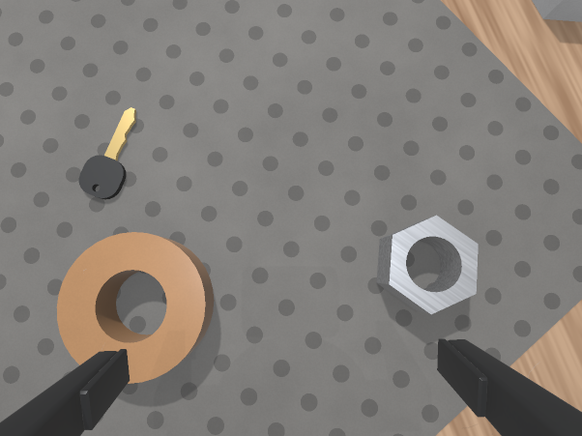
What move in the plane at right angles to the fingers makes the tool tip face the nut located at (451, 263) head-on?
Move 8.1 centimeters to the right and 1.1 centimeters up to align with the nut located at (451, 263).
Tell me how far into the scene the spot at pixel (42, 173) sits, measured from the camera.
Somewhere near 17.7 centimeters.
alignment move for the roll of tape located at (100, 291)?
About 8.2 centimeters to the left and 0.0 centimeters up.
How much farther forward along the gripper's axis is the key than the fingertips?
9.0 centimeters in the pointing direction.
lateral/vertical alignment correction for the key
The move is 8.9 centimeters to the left and 5.9 centimeters up.
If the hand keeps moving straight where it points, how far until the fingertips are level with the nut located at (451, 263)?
Roughly 6.7 centimeters ahead of the tips.
